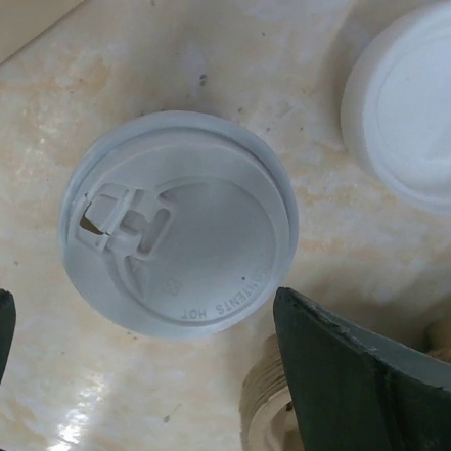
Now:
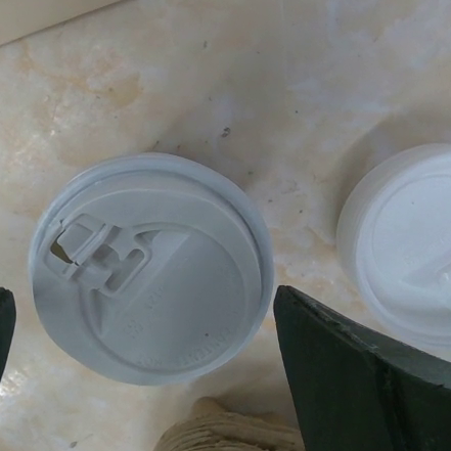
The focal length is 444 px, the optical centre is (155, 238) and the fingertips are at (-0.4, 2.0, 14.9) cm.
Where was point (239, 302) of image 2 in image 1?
[269, 239]
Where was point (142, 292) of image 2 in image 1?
[175, 249]
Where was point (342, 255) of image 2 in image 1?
[356, 156]
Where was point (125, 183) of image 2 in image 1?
[134, 148]
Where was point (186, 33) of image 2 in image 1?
out of view
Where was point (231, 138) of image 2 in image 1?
[210, 83]
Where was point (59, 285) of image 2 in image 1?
[95, 259]
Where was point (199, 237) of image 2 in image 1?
[218, 184]
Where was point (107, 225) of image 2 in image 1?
[130, 190]
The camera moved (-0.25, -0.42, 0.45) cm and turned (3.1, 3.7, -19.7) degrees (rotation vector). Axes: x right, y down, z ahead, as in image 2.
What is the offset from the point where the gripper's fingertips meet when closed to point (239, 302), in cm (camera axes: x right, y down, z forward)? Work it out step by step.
In image 1: (269, 239)
Lens distortion: too large to triangulate
Estimated depth: about 15.2 cm
Right of the camera = (x - centre x) * depth / focal length = (239 - 155) * 15.2 / 444 = 2.9 cm
Down from the camera = (y - centre y) * depth / focal length = (302 - 238) * 15.2 / 444 = 2.2 cm
Offset = (right, down, depth) - fingertips = (2.9, 2.2, 15.2) - (-0.4, 2.0, 14.9) = (3.3, 0.2, 0.3) cm
Is that point where the fingertips would close? maybe
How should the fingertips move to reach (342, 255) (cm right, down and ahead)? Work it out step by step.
In image 1: (356, 156)
Lens distortion: small
Corrected for the turn = (356, 156) rotated by (-3.1, -3.7, 19.7) degrees = (333, 247)
Disparity in x = 333 - 342 = -9 px, too small to triangulate
Estimated depth: about 22.5 cm
Right of the camera = (x - centre x) * depth / focal length = (342 - 155) * 22.5 / 444 = 9.5 cm
Down from the camera = (y - centre y) * depth / focal length = (255 - 238) * 22.5 / 444 = 0.9 cm
Offset = (right, down, depth) - fingertips = (9.5, 0.9, 22.5) - (-0.4, 2.0, 14.9) = (9.9, -1.1, 7.6) cm
Is that point where the fingertips would close? no
